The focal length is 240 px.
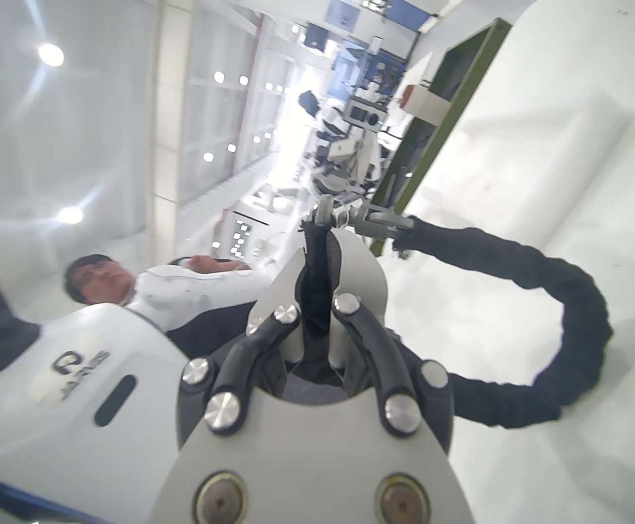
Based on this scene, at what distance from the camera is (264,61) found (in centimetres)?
586.8

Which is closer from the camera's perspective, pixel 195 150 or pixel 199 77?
pixel 199 77

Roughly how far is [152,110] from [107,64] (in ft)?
3.22

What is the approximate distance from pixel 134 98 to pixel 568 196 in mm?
5673

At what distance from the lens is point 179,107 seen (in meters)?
4.26

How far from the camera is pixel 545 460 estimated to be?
6.57 inches

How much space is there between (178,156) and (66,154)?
5.803 feet

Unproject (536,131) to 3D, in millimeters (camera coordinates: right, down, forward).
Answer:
(284, -158, 288)

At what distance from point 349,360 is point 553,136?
1.194ft

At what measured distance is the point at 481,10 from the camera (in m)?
2.42

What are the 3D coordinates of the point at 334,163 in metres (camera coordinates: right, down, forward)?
(0.023, -0.117, 0.309)

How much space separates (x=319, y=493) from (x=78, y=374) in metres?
0.40

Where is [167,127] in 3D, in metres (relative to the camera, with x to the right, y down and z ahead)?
(-2.861, -2.402, 4.400)

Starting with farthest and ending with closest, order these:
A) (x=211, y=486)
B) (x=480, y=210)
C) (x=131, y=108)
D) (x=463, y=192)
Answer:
(x=131, y=108), (x=463, y=192), (x=480, y=210), (x=211, y=486)

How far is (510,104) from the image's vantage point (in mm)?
357

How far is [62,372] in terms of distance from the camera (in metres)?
0.27

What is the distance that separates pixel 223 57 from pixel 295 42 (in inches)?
71.65

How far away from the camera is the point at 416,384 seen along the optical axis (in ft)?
0.22

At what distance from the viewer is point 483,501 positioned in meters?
0.20

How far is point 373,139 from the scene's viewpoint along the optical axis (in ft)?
0.92

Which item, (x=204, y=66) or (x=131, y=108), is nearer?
(x=131, y=108)

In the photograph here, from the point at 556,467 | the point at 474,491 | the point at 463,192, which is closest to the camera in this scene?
the point at 556,467
